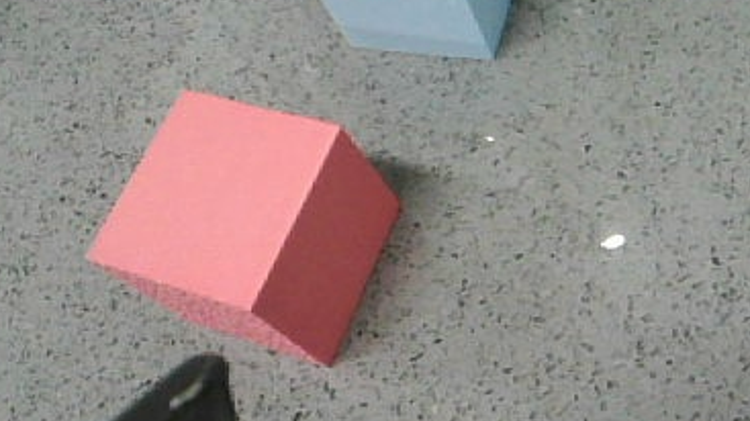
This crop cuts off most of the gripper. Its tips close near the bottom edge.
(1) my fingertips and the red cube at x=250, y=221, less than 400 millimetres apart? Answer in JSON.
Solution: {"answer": true}
